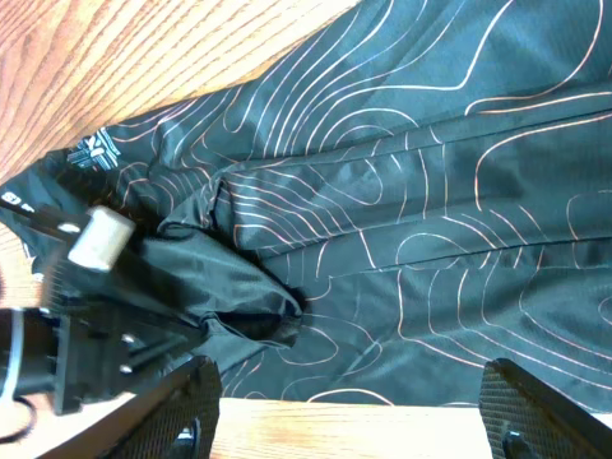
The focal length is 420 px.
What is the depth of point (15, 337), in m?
0.248
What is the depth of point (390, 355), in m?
0.282
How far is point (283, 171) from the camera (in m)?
0.252
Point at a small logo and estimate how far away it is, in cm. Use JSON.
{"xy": [96, 153], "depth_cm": 32.3}
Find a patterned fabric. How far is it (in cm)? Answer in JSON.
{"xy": [476, 171], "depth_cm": 20.0}
